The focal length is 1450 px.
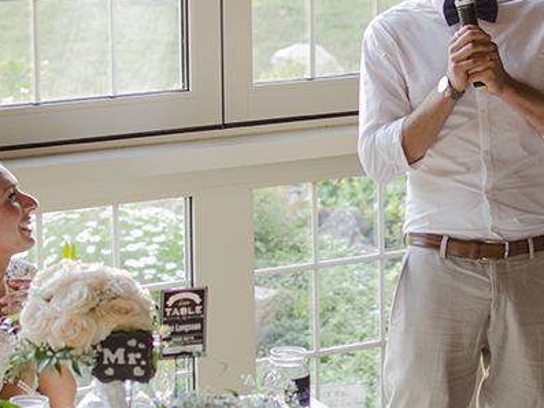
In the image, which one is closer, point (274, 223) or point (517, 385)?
point (517, 385)

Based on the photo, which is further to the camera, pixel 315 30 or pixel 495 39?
pixel 315 30

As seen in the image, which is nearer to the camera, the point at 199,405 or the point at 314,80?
the point at 199,405

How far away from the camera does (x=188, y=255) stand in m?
3.94

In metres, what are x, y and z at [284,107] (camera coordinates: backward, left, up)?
(-4.03, -0.03, 0.27)

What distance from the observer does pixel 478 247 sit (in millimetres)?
3340

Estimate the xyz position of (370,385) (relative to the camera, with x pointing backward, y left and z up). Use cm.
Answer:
(-429, -29, -53)

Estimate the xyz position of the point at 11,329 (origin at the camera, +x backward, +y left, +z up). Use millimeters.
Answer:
(-2887, 509, -245)

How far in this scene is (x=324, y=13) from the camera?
4.07 meters

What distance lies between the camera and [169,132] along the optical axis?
12.7ft

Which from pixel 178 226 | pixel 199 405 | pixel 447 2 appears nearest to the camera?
pixel 199 405

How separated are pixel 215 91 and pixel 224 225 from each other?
36 cm

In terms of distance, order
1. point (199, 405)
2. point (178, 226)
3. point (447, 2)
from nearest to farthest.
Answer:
point (199, 405)
point (447, 2)
point (178, 226)

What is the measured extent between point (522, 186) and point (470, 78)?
1.10ft

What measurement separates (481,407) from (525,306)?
315 mm

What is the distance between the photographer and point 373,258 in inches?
167

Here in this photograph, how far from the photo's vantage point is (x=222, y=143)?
390 cm

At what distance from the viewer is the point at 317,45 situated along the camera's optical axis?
4.08 meters

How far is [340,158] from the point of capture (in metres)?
4.11

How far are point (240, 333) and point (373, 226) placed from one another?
546 mm

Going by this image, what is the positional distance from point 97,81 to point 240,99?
0.41m

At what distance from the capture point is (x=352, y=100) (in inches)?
163

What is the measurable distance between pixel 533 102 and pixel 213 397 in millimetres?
1173
